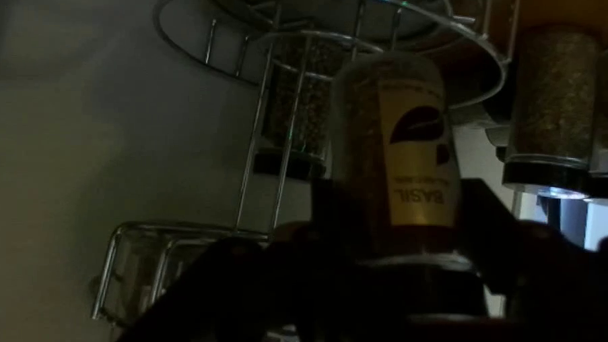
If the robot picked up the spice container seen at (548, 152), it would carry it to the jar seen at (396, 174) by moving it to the left in the frame.
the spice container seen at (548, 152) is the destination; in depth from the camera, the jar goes farther
